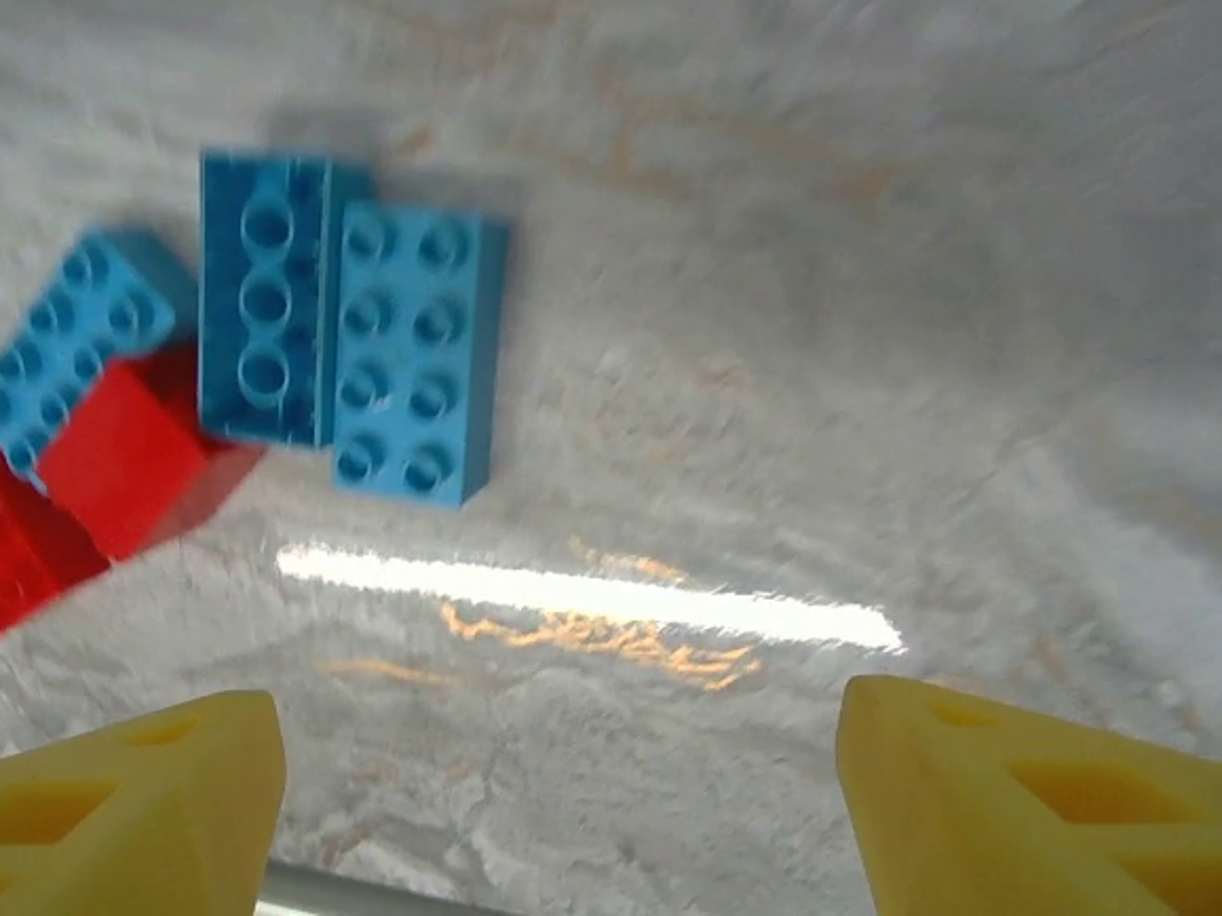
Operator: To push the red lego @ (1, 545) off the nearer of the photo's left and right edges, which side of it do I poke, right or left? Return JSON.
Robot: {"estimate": "right"}
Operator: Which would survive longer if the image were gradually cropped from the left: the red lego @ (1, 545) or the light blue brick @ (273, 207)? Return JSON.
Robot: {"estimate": "the light blue brick"}
